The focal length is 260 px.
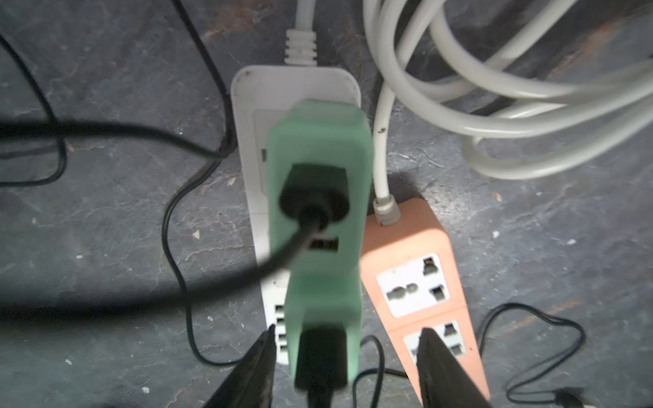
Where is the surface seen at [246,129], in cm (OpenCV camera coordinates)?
(-3.1, -2.8, 10.4)

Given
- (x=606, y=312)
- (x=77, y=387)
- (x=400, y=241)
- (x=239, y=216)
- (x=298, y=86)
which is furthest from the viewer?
(x=77, y=387)

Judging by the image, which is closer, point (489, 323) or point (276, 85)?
point (276, 85)

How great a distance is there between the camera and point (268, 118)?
0.332ft

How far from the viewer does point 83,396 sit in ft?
0.762

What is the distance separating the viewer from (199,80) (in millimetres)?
124

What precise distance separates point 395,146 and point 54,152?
0.575ft

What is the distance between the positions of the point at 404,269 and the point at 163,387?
0.231 metres

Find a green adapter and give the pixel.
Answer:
(324, 300)

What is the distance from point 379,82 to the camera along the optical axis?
0.397ft

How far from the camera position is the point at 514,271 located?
16.6 cm

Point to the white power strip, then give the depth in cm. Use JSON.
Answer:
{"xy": [252, 102], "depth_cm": 9.9}

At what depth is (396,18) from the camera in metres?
0.097

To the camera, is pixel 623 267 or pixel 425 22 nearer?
pixel 425 22

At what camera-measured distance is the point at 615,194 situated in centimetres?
14.1

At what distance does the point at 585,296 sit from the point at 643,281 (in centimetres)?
4.0

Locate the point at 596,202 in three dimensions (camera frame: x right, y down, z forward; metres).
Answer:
(0.165, -0.001, 0.144)

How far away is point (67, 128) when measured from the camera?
136 millimetres

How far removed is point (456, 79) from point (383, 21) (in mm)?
45
